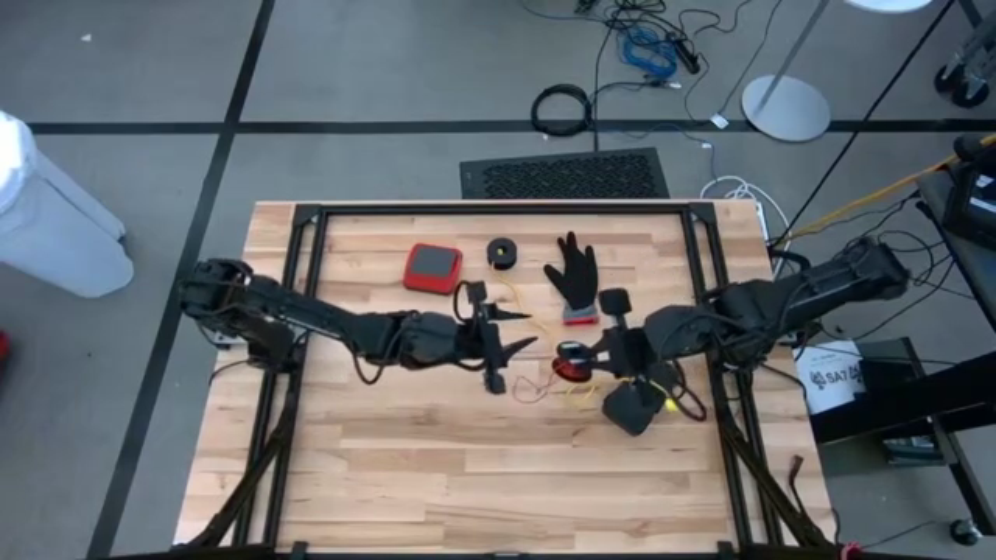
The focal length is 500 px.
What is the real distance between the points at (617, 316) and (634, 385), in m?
0.103
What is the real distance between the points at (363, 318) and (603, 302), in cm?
35.7
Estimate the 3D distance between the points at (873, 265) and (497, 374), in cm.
54.1
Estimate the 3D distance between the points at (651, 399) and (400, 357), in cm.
37.1
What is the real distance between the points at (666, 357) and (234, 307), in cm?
59.3
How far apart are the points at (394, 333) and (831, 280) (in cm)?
61.2
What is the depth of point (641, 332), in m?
0.693
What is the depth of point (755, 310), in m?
0.637
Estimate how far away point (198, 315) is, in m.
0.667
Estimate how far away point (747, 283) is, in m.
0.653
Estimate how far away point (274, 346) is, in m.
0.898
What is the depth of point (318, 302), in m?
0.708
